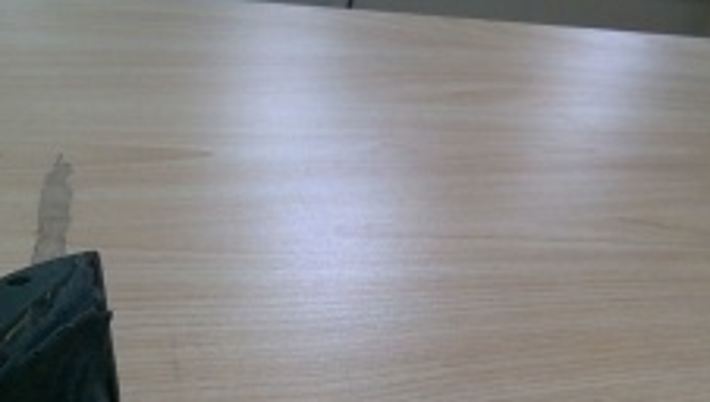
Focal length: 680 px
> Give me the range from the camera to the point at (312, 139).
approx. 11.2 inches
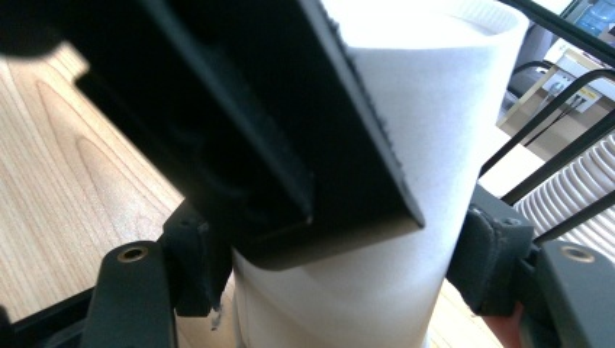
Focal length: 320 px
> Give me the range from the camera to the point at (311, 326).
approx. 2.7 inches
